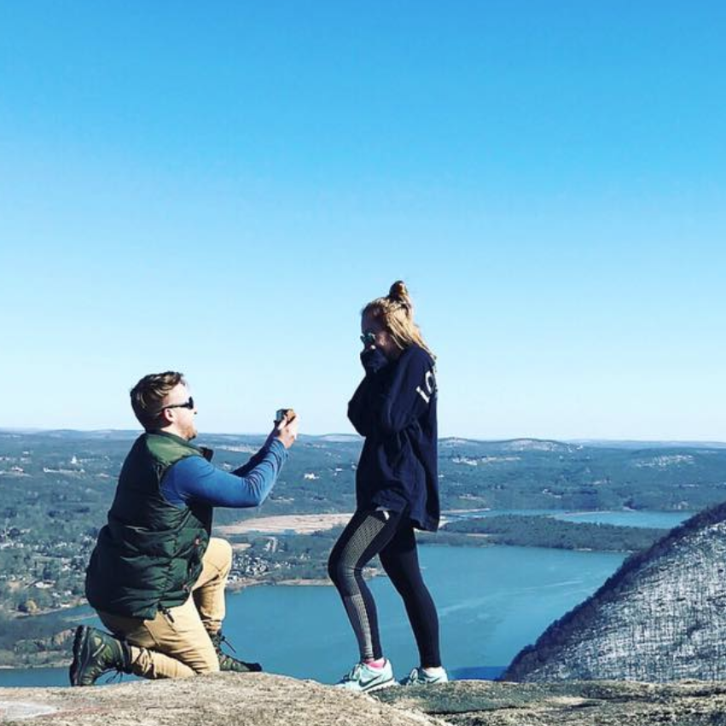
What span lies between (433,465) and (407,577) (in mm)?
755

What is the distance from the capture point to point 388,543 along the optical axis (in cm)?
638

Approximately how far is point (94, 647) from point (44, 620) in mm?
79073

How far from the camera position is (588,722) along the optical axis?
212 inches

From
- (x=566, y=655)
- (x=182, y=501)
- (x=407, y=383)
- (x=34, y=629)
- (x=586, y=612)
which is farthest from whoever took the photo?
(x=34, y=629)

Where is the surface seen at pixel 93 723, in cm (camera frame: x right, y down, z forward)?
(-103, 138, 375)

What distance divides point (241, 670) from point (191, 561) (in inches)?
33.7

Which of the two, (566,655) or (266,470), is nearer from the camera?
(266,470)

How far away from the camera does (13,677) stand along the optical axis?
58.9 metres

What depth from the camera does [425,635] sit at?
6.53 m

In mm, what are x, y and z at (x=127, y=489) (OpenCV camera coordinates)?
(-1271, 684, 5349)

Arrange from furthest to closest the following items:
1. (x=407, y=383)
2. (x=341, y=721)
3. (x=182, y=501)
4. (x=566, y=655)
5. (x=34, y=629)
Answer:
(x=34, y=629) → (x=566, y=655) → (x=407, y=383) → (x=182, y=501) → (x=341, y=721)

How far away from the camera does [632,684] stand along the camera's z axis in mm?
7122

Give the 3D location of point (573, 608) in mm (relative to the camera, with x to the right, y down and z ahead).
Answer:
(15376, 17954, 71606)

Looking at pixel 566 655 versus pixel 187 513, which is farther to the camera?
pixel 566 655

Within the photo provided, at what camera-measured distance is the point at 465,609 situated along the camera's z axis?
7587cm

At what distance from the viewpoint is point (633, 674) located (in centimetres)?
5119

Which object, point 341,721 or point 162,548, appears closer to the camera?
point 341,721

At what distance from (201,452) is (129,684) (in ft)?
4.19

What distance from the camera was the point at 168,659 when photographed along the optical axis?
5520mm

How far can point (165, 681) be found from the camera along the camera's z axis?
516 centimetres

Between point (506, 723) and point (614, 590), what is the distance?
216ft

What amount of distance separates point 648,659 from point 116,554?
178 ft
